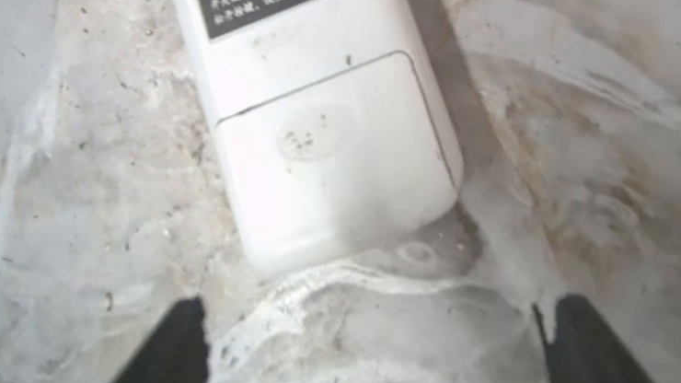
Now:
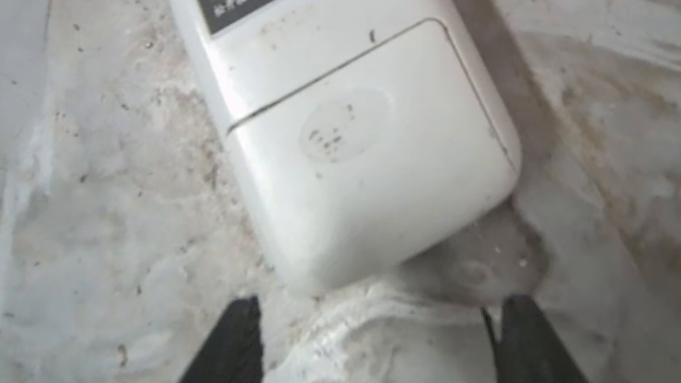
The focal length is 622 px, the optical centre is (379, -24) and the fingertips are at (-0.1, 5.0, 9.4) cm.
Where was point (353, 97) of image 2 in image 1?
[327, 108]
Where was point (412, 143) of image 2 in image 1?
[372, 154]
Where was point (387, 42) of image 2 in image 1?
[361, 67]
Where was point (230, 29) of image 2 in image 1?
[227, 37]
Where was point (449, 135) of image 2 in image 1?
[404, 152]
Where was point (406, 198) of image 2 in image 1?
[362, 199]
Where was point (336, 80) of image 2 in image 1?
[314, 93]
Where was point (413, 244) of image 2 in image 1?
[366, 234]
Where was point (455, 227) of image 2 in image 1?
[401, 226]
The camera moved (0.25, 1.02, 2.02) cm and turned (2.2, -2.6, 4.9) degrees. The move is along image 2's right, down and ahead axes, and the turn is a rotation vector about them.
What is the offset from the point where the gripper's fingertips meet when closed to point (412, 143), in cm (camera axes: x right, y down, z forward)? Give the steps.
In image 1: (372, 154)
Lens distortion: small, but non-square pixels can throw off triangulation
Depth by eye ≈ 11.5 cm
Right of the camera ≈ 0.6 cm
Down from the camera ≈ 2.9 cm
Offset = (right, down, depth) - fingertips = (0.6, 2.9, 11.5) - (-0.1, 5.0, 9.4) = (0.7, -2.1, 2.1) cm
Between the fingers? no
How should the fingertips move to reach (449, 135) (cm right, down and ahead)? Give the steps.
In image 1: (404, 152)
Lens distortion: small, but non-square pixels can throw off triangulation
Depth by eye ≈ 11.5 cm
Right of the camera = (x - centre x) · depth / focal length = (449 - 379) · 11.5 / 622 = 1.3 cm
Down from the camera = (y - centre y) · depth / focal length = (135 - (-24)) · 11.5 / 622 = 2.9 cm
Offset = (right, down, depth) - fingertips = (1.3, 2.9, 11.5) - (-0.1, 5.0, 9.4) = (1.4, -2.1, 2.1) cm
Between the fingers? no
